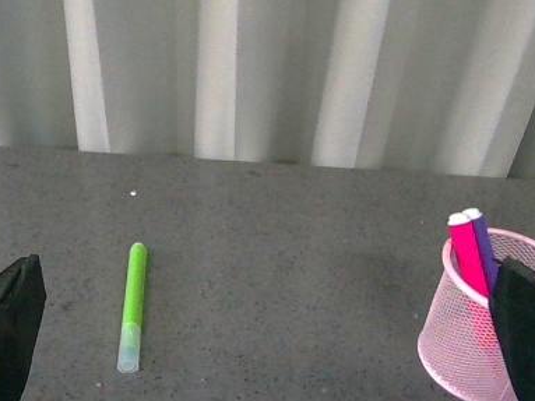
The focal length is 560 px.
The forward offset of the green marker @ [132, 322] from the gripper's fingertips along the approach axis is 9 inches.
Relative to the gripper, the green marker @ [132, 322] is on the left.
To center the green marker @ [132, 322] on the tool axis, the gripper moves 3 inches left and 10 inches down.
